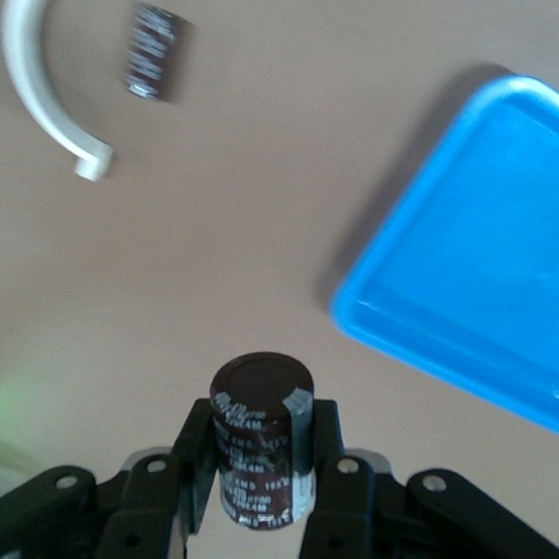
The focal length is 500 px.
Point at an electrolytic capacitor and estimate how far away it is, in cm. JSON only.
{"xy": [259, 458], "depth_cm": 13.3}
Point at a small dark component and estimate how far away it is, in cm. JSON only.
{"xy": [155, 52], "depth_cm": 35.5}
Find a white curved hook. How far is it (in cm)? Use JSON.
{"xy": [23, 54], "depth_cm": 37.0}
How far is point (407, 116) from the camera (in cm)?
39.5
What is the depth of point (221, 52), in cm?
38.0
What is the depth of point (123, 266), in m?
0.48
